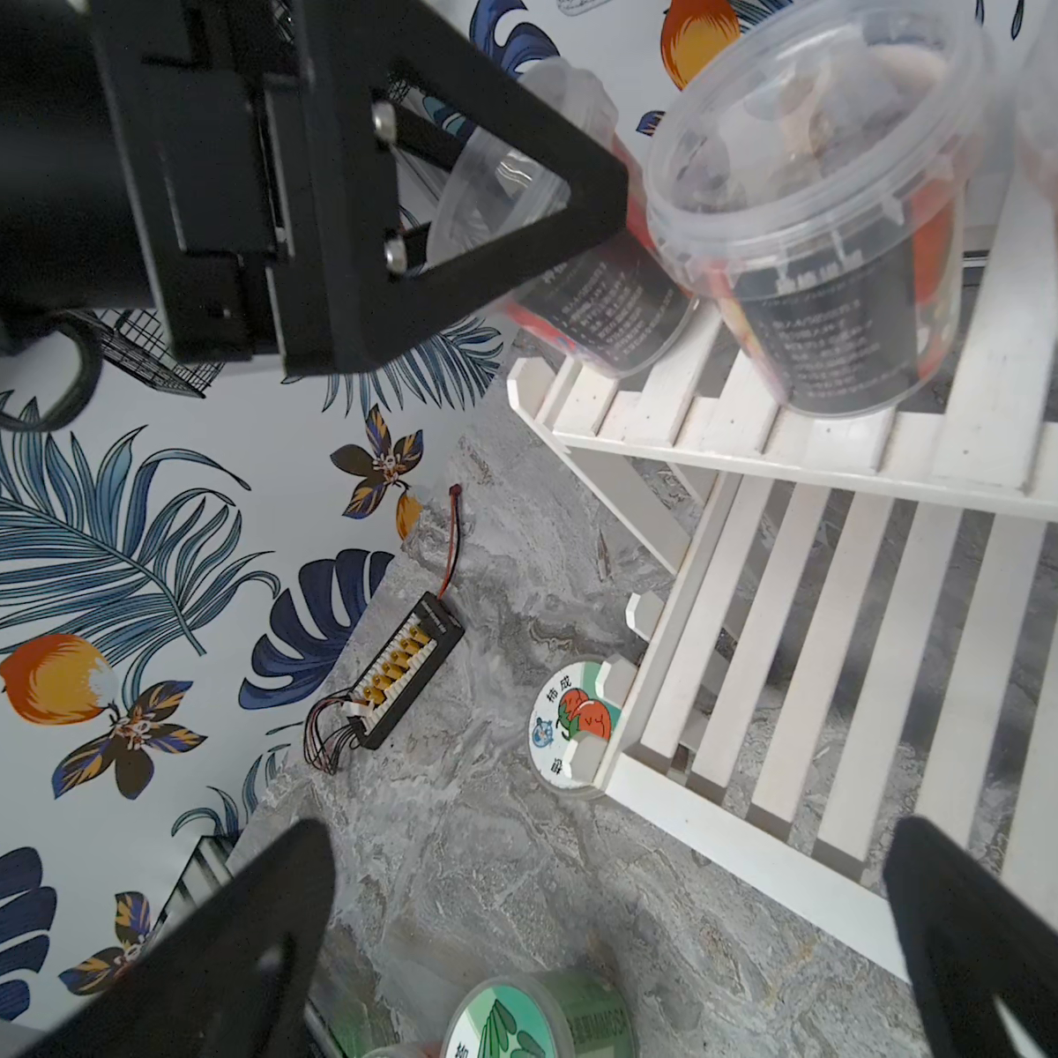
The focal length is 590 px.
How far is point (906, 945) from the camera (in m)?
0.091
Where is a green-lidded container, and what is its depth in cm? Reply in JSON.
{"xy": [546, 1016], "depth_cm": 31.7}
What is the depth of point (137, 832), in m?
0.591
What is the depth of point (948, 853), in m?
0.082
